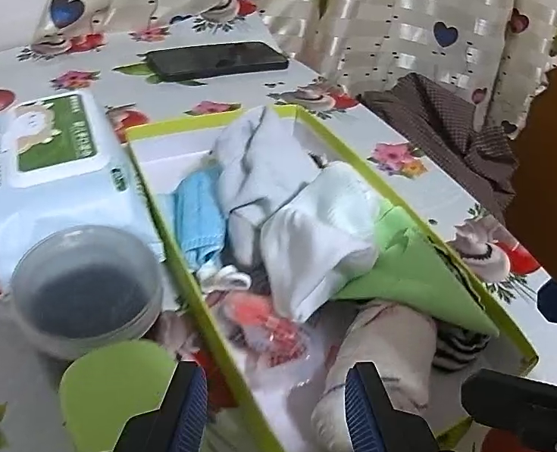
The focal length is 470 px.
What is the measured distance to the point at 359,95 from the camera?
0.856 m

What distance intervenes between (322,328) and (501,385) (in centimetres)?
13.6

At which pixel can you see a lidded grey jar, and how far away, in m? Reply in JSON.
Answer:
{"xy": [85, 291], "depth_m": 0.191}

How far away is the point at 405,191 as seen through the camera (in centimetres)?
38.1

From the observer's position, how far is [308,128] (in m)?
0.389

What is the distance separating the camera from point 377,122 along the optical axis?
0.462m

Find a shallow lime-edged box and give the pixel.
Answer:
[454,393]

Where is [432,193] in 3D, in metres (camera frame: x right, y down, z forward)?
(0.131, -0.029, 0.382)

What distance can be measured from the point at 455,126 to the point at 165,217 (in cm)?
55.2

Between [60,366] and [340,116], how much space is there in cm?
35.7

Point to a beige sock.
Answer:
[380,363]

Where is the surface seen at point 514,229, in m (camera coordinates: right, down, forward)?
(0.586, 0.002, 1.054)

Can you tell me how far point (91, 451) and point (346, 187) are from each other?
0.513ft

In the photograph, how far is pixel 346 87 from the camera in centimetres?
83.0

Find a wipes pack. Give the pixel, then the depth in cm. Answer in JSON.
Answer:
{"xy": [63, 173], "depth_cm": 23.8}

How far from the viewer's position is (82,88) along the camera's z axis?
45.5 cm

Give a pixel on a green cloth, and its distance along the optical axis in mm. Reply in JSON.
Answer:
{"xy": [415, 271], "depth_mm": 230}

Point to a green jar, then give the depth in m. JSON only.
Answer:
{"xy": [116, 385], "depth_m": 0.153}

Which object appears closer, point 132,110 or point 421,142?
point 132,110

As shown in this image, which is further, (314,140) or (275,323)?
(314,140)

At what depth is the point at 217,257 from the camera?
0.254 metres

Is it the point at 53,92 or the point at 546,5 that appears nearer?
the point at 53,92

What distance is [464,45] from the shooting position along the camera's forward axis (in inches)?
30.74
